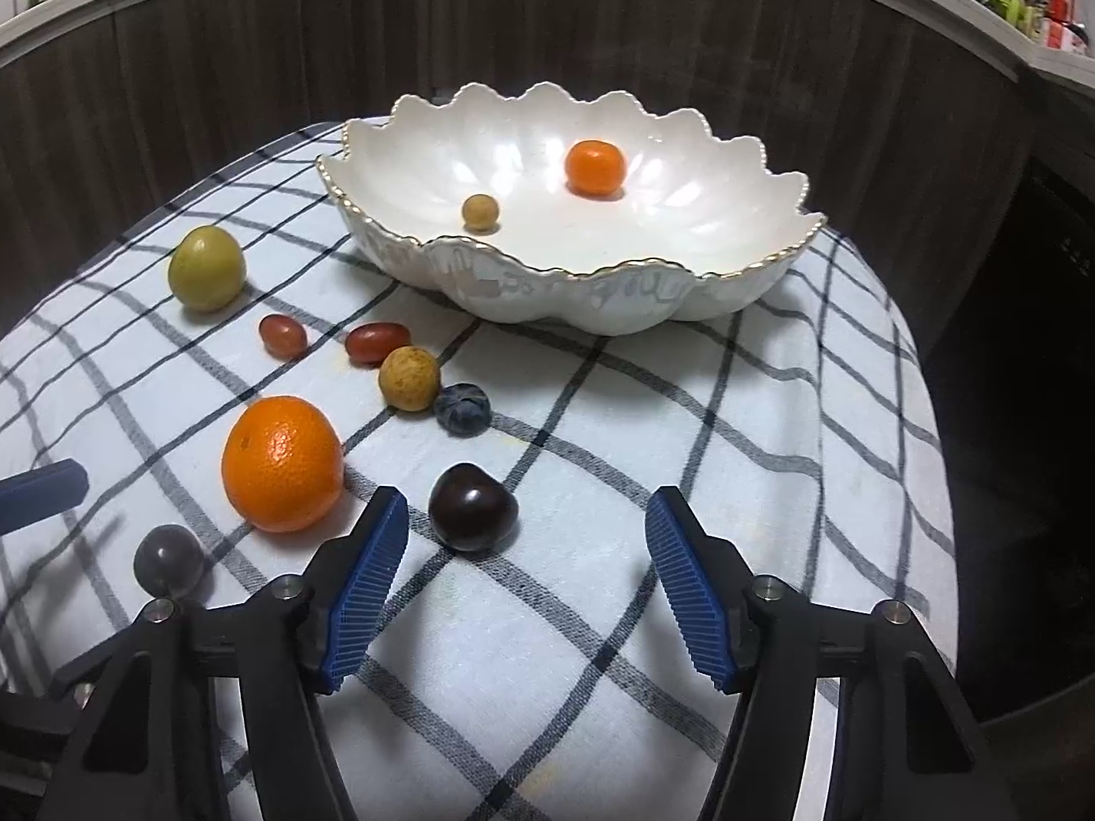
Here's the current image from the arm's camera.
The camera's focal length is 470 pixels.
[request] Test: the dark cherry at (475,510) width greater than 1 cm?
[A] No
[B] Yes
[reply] B
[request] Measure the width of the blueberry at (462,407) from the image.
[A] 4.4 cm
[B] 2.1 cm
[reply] B
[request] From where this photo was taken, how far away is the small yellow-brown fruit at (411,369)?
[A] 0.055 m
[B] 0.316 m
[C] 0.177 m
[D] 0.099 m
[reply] C
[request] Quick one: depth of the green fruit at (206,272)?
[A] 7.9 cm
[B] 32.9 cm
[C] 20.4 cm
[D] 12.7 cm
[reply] C
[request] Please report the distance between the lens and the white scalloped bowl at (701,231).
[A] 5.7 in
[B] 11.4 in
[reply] B
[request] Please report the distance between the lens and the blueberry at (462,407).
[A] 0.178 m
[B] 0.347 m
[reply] A
